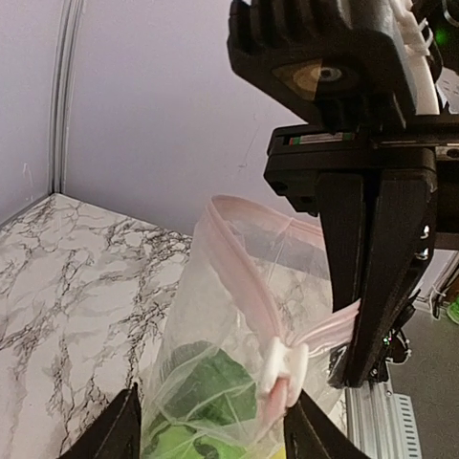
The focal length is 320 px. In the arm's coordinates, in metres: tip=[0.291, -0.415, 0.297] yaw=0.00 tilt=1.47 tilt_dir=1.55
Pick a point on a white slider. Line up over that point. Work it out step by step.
White slider: at (286, 362)
Spot straight below the gripper: (211, 404)
Gap right in the picture ≈ 0.018 m
Gap up in the picture ≈ 0.004 m
Picture right, in the arm's axes = (cos(yaw), sin(yaw)) = (cos(0.00), sin(0.00)) = (1.000, 0.000)
Picture up, in the arm's axes = (-sin(yaw), cos(yaw)) = (0.000, 1.000)
Move = gap right × picture right + gap up × picture up = 0.018 × (1.000, 0.000) + 0.004 × (0.000, 1.000) = (0.018, 0.004) m
New position = tip + move = (0.291, -0.415) + (0.018, 0.004) = (0.309, -0.411) m
Distance to move = √(0.018² + 0.004²) = 0.018 m
Already lined up (within 0.02 m)? 0.018 < 0.02, so yes
